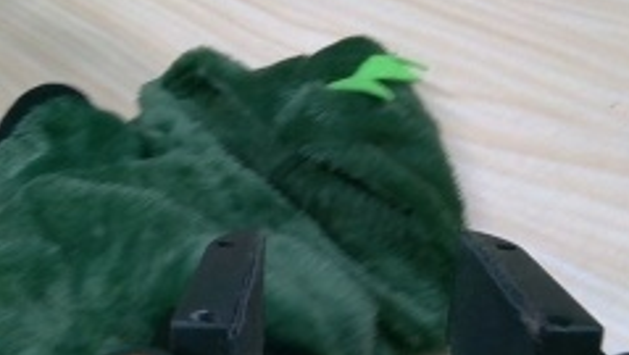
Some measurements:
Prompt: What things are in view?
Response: Green plush fabric, a bright green piece, a black rounded object, black gripper fingers, a light wood-grain surface.

Prompt: Compute the depth of point (6, 17) in camera coordinates. In mm, please.
Response: 305 mm

Prompt: Could you estimate how far point (385, 164) is from the camera, in mm?
Response: 173 mm

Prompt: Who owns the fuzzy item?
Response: Can't tell from the photo.

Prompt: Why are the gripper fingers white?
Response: The gripper fingers are actually black, not white.

Prompt: How far back from the lens is point (509, 40), in mm?
Response: 245 mm

